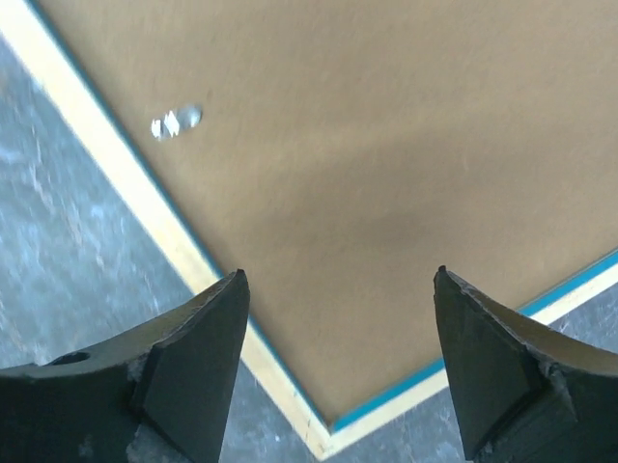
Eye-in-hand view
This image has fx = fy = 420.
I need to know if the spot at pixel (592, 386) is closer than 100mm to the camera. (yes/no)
Yes

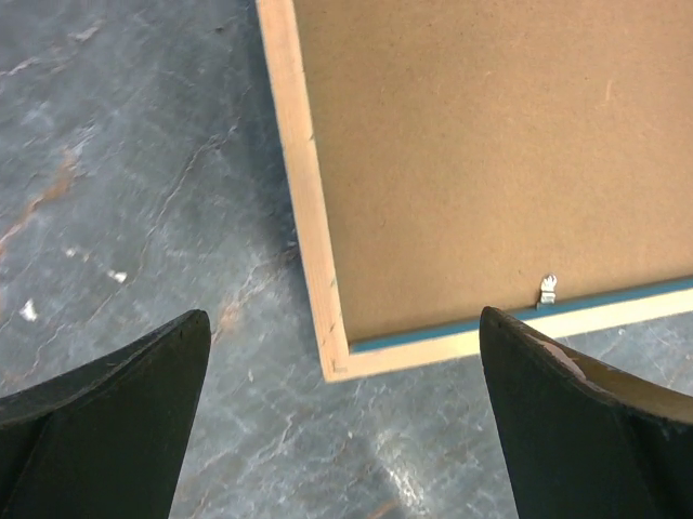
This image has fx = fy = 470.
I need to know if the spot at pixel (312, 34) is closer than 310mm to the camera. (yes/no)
Yes

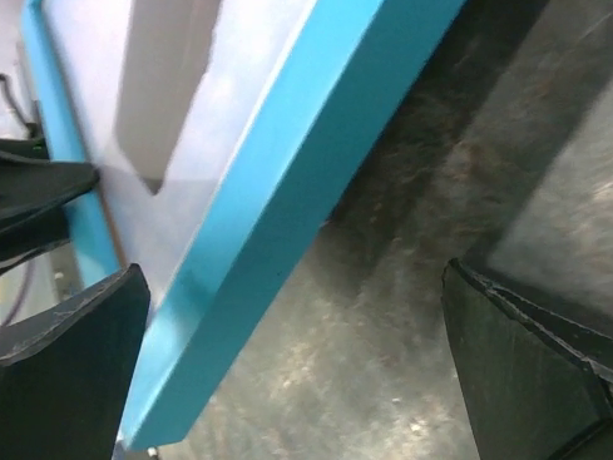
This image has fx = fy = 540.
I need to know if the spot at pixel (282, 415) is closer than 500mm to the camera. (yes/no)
Yes

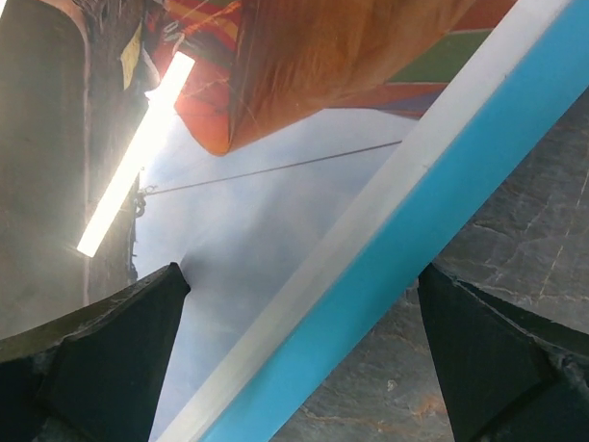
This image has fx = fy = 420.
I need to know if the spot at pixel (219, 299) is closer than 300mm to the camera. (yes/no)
Yes

